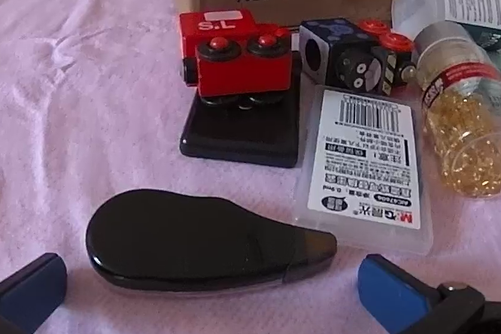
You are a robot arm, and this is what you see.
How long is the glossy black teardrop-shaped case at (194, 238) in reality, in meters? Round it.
Approximately 0.09 m

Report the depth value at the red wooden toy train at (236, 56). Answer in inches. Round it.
Approximately 7 in

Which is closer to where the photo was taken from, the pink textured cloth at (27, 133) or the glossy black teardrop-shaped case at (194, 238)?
The glossy black teardrop-shaped case

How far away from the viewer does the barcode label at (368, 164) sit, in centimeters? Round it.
Approximately 18 cm

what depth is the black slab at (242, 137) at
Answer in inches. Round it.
Approximately 8 in

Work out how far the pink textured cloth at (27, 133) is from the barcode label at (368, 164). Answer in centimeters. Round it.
Approximately 16 cm

